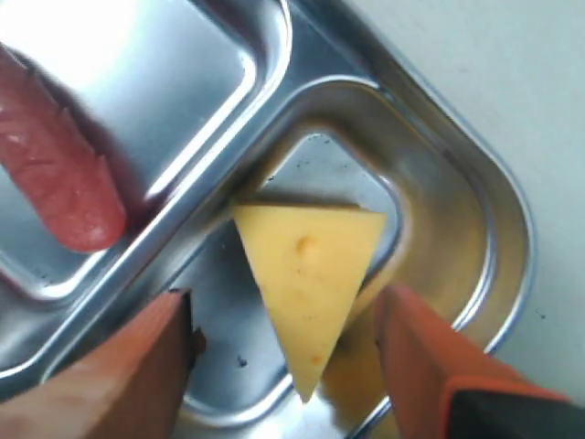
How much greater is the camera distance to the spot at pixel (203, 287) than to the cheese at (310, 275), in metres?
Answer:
0.030
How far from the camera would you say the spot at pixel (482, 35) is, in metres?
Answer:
0.183
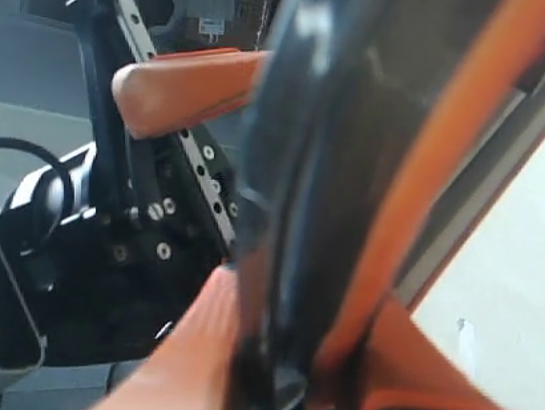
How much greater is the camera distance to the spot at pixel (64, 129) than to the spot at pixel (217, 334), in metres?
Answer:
1.507
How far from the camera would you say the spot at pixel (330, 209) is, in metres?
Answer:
0.075
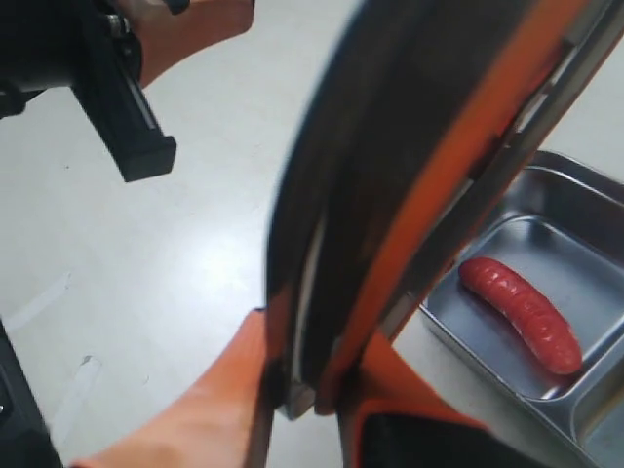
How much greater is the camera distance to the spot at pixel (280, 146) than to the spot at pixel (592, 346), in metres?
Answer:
0.203
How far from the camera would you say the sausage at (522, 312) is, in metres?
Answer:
0.315
